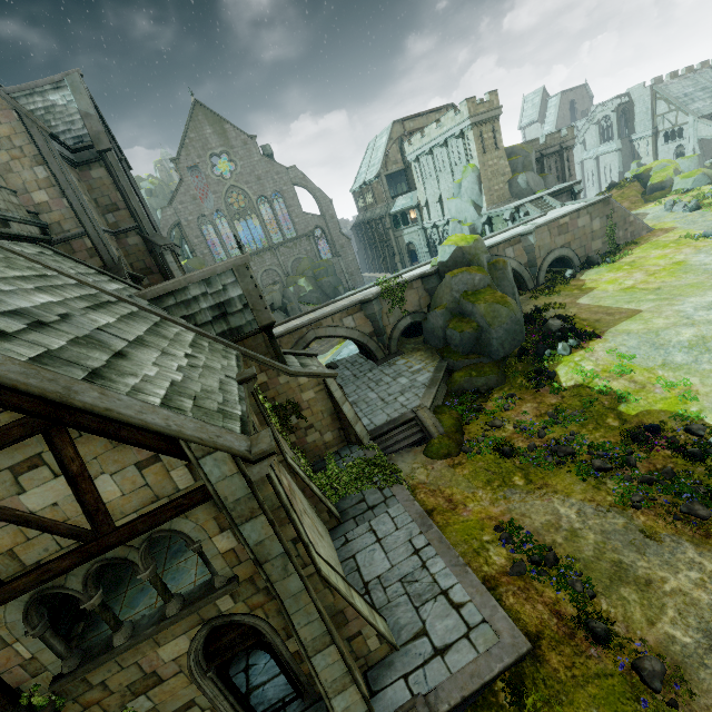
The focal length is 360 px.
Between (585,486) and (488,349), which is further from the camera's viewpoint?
(488,349)

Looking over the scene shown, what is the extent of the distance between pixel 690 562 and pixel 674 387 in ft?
27.1

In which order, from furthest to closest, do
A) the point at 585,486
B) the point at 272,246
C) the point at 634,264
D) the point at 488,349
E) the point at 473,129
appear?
1. the point at 272,246
2. the point at 473,129
3. the point at 634,264
4. the point at 488,349
5. the point at 585,486

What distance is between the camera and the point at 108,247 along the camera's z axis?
17344 mm

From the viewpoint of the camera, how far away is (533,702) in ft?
25.7

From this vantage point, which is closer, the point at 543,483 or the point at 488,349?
the point at 543,483

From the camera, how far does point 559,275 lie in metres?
30.0

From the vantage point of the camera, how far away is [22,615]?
6023 millimetres

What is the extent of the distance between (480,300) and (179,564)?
19.7m

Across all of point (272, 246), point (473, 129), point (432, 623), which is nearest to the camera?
point (432, 623)

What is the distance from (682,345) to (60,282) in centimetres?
2563

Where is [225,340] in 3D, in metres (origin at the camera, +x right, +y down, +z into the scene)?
(-5.56, -0.64, 15.15)

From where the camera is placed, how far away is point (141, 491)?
6285 millimetres

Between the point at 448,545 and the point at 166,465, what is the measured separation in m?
9.00

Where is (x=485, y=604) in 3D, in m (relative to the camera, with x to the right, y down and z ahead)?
(3.42, 6.56, 9.39)

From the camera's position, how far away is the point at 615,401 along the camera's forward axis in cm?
1575

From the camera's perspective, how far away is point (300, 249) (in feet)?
181

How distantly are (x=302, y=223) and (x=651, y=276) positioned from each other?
44096mm

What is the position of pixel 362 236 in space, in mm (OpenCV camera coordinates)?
(1117, -21836, 65000)

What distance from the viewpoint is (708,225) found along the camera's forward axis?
29.8 metres

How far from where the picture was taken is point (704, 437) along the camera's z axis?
12992mm

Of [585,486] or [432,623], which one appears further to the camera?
[585,486]

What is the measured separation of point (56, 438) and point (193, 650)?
205 inches
